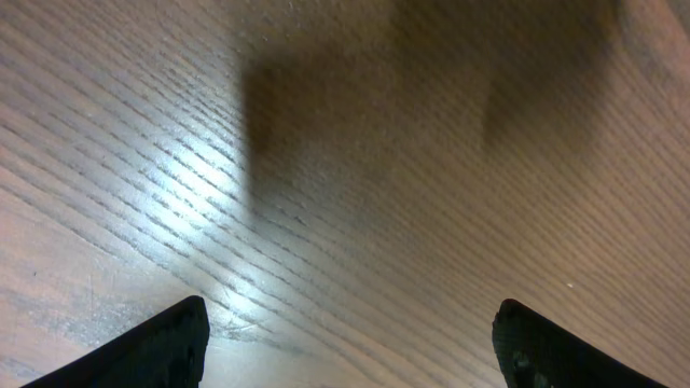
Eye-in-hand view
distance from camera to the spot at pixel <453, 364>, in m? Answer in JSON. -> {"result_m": 0.180}
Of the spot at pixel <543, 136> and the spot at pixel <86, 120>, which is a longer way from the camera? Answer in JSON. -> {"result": "spot at pixel <543, 136>"}
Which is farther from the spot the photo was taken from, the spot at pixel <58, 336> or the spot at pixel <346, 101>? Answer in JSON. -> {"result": "spot at pixel <58, 336>"}
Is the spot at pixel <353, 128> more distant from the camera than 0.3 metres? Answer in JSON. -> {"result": false}
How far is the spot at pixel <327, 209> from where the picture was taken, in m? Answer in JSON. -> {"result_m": 0.141}
